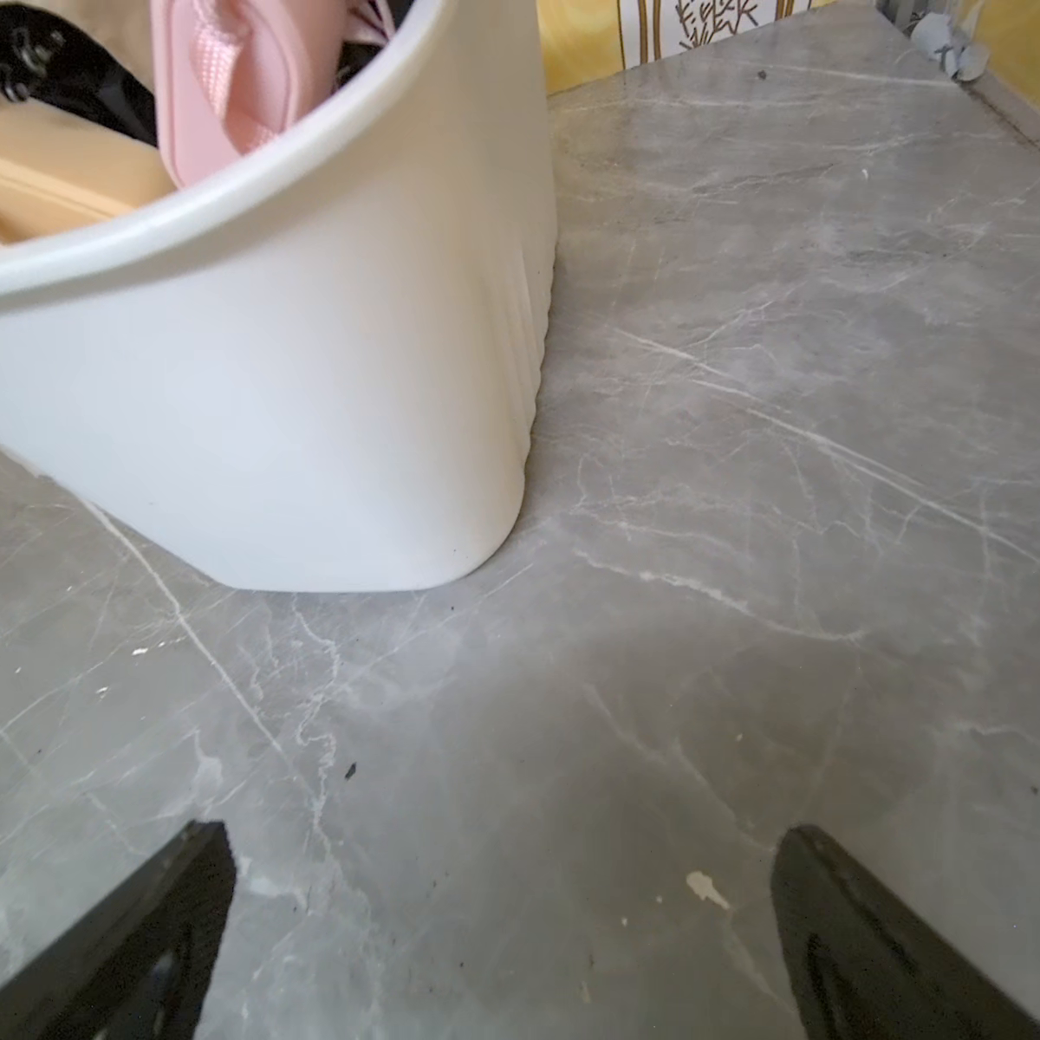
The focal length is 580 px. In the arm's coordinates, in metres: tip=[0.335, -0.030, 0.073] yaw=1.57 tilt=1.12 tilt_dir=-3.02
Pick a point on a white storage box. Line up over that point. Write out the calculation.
White storage box: at (260, 359)
Where the gripper would land: (558, 906)
Error right in the image ≈ -0.036 m
Error up in the image ≈ 0.074 m
Image right, in the arm's axes = (cos(yaw), sin(yaw)) = (cos(1.57), sin(1.57)) = (0.001, 1.000)
Image up, in the arm's axes = (-sin(yaw), cos(yaw)) = (-1.000, 0.001)
Move = error right · image right + error up · image up = -0.036 · (0.001, 1.000) + 0.074 · (-1.000, 0.001) = (-0.074, -0.036) m
Target = tip + move = (0.335, -0.030) + (-0.074, -0.036) = (0.261, -0.066) m
Length of the move = √((-0.074)² + (-0.036)²) = 0.082 m
Already lined up (within 0.02 m)? 0.082 ≥ 0.02, so no
